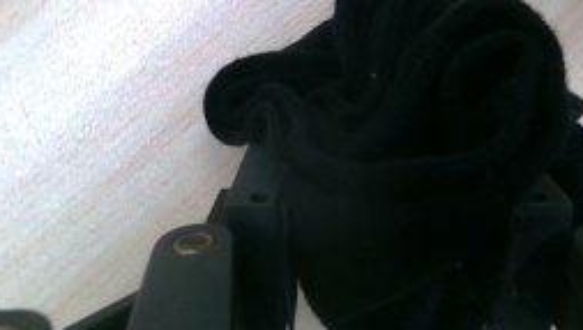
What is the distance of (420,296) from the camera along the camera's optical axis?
0.08 metres

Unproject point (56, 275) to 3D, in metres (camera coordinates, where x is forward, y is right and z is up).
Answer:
(0.116, -0.052, -0.024)

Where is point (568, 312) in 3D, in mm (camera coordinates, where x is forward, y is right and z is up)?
(68, 39, -21)

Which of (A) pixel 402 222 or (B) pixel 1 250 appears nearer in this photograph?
(A) pixel 402 222

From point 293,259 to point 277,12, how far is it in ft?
0.20

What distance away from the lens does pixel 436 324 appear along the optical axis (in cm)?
8.4

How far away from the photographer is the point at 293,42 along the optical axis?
11.7 cm

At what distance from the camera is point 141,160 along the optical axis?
11.6 cm

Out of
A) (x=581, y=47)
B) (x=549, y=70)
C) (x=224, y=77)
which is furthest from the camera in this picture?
(x=581, y=47)

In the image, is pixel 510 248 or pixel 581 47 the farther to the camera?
pixel 581 47

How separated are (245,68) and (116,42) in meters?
0.03

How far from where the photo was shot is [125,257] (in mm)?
118

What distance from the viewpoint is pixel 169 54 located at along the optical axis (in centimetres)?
11.4

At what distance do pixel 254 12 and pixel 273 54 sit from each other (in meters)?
0.03

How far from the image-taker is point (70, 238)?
116mm

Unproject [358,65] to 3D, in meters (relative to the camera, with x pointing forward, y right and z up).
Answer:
(0.086, 0.012, 0.017)

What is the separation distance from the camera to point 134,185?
11.6 cm

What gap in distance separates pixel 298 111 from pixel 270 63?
13 mm

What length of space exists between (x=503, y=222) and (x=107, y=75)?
0.285ft

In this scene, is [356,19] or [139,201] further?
[139,201]

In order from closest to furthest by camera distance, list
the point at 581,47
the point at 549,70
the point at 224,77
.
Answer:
the point at 549,70
the point at 224,77
the point at 581,47

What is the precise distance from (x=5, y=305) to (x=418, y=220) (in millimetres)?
93

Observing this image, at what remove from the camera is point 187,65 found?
115 millimetres
